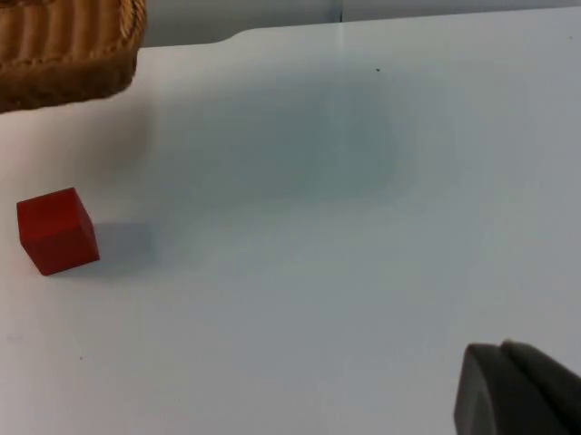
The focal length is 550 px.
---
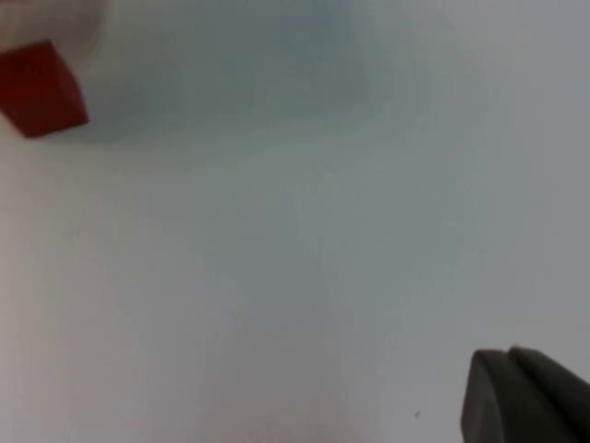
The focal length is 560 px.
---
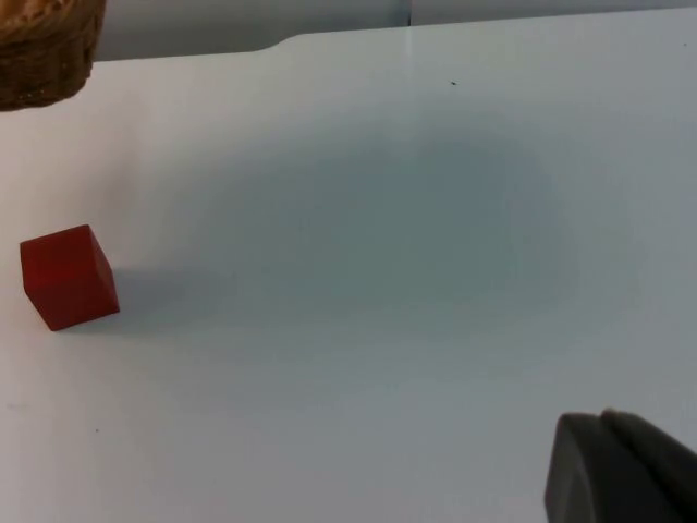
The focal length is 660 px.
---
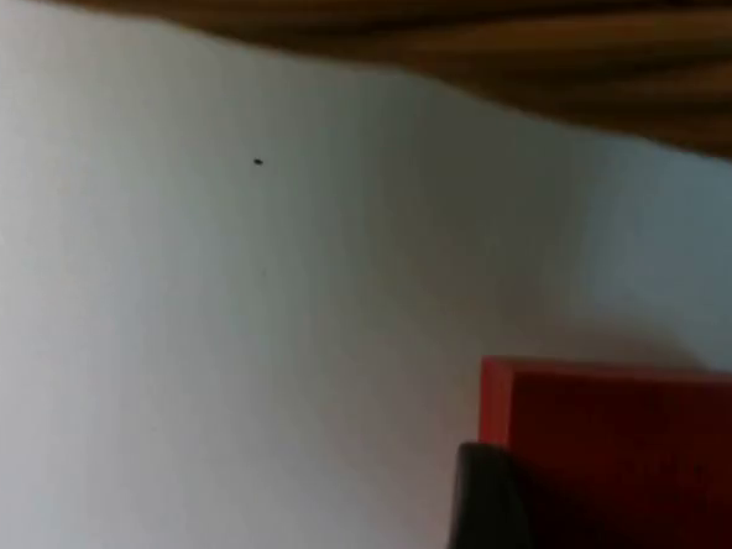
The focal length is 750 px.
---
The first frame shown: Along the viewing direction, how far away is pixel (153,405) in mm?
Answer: 408
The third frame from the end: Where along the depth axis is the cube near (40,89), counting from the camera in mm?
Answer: 393
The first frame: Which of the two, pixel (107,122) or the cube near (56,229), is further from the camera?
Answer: pixel (107,122)
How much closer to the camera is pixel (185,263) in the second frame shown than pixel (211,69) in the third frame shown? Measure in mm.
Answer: 325
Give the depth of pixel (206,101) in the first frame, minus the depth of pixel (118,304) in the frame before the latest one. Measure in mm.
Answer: 145
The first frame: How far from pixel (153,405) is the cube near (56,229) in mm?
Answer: 166
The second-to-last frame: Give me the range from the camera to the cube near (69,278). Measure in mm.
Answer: 458
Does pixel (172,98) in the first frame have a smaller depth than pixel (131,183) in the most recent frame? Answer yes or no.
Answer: no
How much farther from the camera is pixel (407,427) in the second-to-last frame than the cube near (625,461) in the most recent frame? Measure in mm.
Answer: 316
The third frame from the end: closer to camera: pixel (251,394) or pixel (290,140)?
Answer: pixel (251,394)
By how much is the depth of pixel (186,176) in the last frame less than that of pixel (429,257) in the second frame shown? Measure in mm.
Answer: 204
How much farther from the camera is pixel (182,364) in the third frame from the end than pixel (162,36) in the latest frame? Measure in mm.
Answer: 181
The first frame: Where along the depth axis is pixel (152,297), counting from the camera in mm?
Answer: 470
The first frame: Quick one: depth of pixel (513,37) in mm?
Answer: 700
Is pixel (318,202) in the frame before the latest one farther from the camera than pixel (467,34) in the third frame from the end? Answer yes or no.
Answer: yes
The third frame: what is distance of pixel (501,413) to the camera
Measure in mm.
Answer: 429
